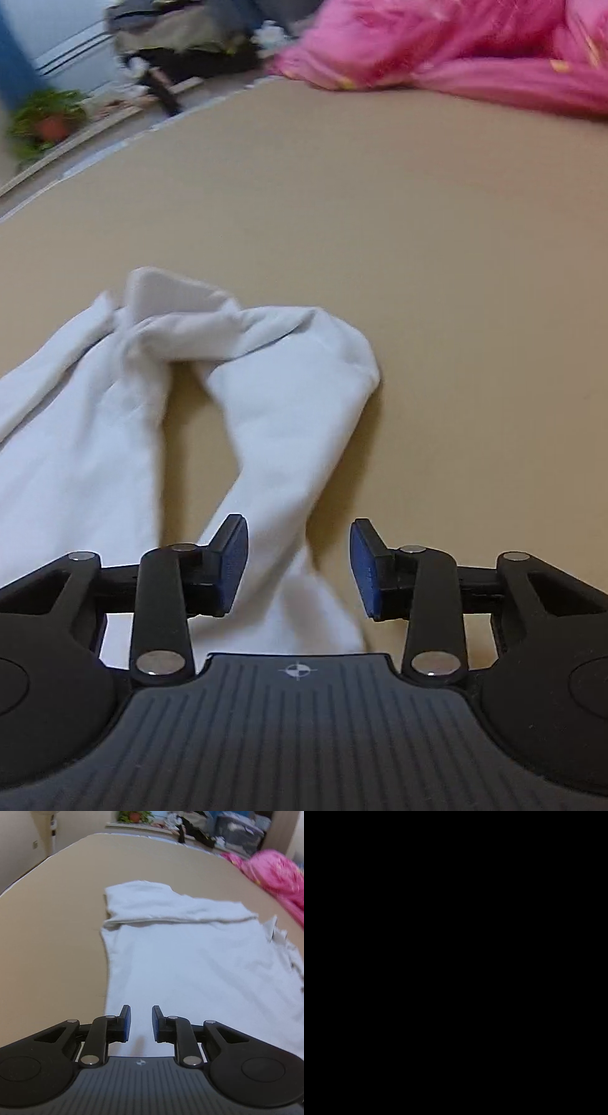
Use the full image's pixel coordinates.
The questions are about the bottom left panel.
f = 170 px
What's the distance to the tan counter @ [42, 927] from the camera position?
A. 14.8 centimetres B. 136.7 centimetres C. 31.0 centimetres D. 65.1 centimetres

C.

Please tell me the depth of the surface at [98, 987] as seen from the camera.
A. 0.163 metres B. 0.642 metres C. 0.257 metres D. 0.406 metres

C.

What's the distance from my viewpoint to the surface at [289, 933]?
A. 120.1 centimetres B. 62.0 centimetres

B.

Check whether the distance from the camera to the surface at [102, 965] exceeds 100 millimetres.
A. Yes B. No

A.

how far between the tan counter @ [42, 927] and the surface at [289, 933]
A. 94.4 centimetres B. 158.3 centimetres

A.

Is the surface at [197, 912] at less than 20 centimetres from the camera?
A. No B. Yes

A.

